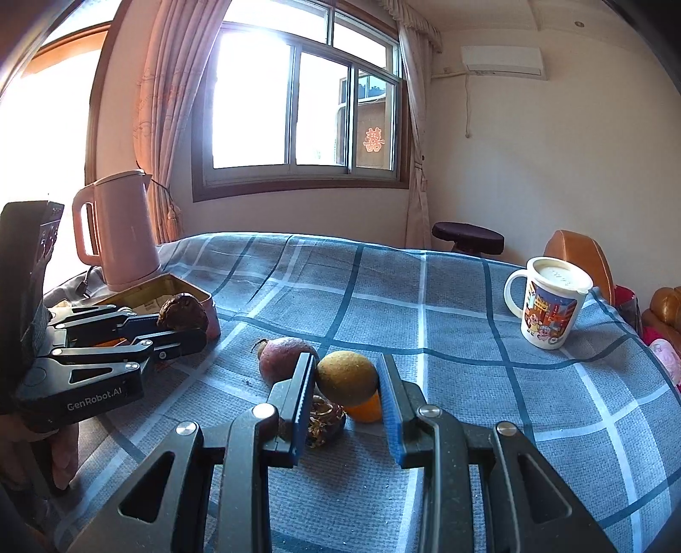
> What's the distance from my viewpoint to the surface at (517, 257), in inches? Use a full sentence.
In this image, the depth of the surface at (517, 257) is roughly 77 inches.
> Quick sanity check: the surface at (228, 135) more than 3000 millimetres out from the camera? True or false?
false
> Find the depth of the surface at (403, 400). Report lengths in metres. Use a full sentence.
Measured from the camera, the surface at (403, 400) is 0.08 metres away.
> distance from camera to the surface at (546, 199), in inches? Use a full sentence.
Looking through the camera, the surface at (546, 199) is about 63 inches away.
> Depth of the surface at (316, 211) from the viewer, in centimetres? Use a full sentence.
The camera is separated from the surface at (316, 211) by 161 centimetres.
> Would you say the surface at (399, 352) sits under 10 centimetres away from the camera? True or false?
false
